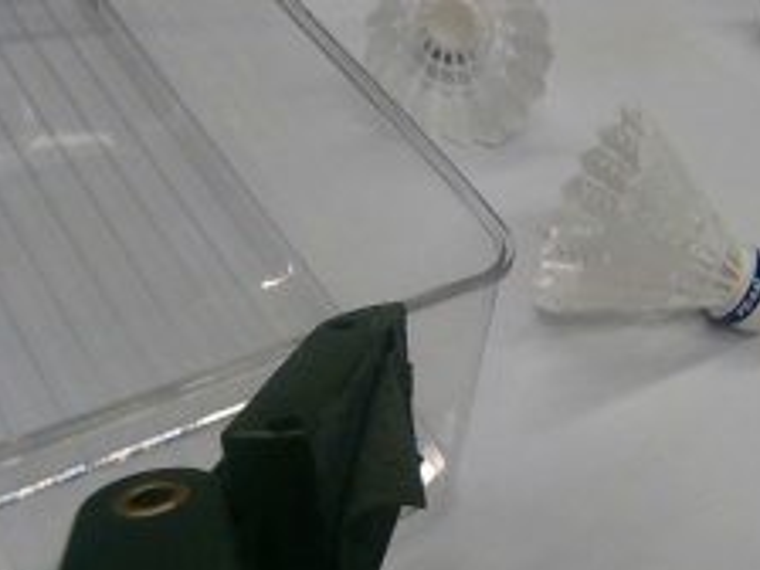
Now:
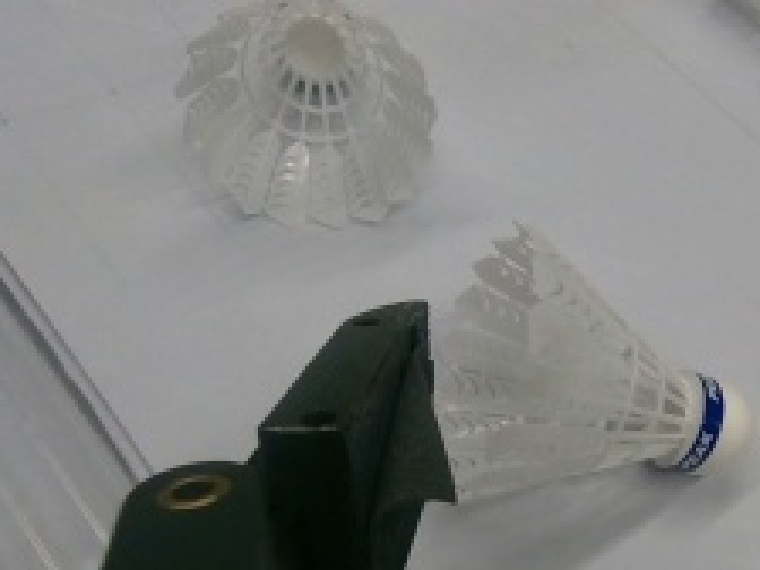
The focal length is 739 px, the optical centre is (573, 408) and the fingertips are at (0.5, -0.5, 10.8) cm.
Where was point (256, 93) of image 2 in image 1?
[408, 46]
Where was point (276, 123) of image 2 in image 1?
[420, 72]
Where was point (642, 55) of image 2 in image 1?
[699, 64]
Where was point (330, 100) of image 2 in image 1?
[460, 63]
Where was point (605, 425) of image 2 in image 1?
[673, 275]
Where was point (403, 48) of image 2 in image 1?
[534, 9]
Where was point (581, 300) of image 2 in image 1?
[671, 176]
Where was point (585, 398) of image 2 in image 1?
[660, 251]
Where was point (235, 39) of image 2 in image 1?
[395, 16]
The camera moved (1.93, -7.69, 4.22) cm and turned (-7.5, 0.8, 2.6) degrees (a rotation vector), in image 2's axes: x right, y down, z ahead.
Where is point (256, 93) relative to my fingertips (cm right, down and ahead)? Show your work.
Same point in image 1: (408, 46)
Lens distortion: small
Corrected for the turn = (408, 46) rotated by (7.5, -0.8, -2.6) degrees = (364, -75)
Shift in y = -75 - 93 = -168 px
Pixels from centre = -75 - 408 = -483 px
Depth = (focal length * move down - pixels from centre * move ahead) / shift = (739 * (-7.69) - (-483) * 4.22) / (-168) = (-5682.91 - (-2038.26)) / (-168) = -3644.65 / (-168) = 21.7 cm
Right of the camera = (x - centre x) * depth / focal length = (256 - 573) * 21.7 / 739 = -9.3 cm
Down from the camera = (y - centre y) * depth / focal length = (93 - 408) * 21.7 / 739 = -9.2 cm
Offset = (right, down, depth) - fingertips = (-9.3, -9.2, 21.7) - (0.5, -0.5, 10.8) = (-9.8, -8.7, 10.9) cm
Would the fingertips close on that exact spot? no
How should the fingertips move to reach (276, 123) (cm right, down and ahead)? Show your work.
Same point in image 1: (420, 72)
Lens distortion: small
Corrected for the turn = (420, 72) rotated by (7.5, -0.8, -2.6) degrees = (379, -46)
Shift in y = -46 - 123 = -169 px
Pixels from centre = -46 - 408 = -454 px
Depth = (focal length * move down - pixels from centre * move ahead) / shift = (739 * (-7.69) - (-454) * 4.22) / (-169) = (-5682.91 - (-1915.88)) / (-169) = -3767.03 / (-169) = 22.3 cm
Right of the camera = (x - centre x) * depth / focal length = (276 - 573) * 22.3 / 739 = -9.0 cm
Down from the camera = (y - centre y) * depth / focal length = (123 - 408) * 22.3 / 739 = -8.6 cm
Offset = (right, down, depth) - fingertips = (-9.0, -8.6, 22.3) - (0.5, -0.5, 10.8) = (-9.5, -8.1, 11.5) cm
Would the fingertips close on that exact spot? no
